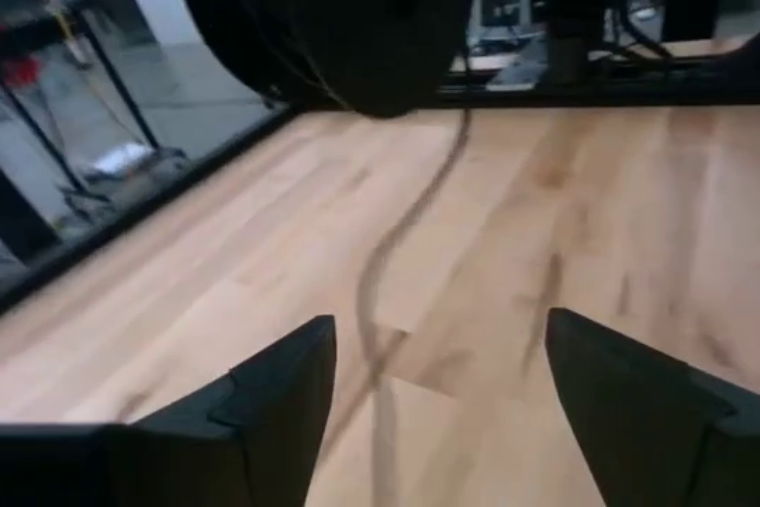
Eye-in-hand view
- the spool at (359,51) less than 16 cm from the end effector fingertips
Answer yes or no.
- Yes
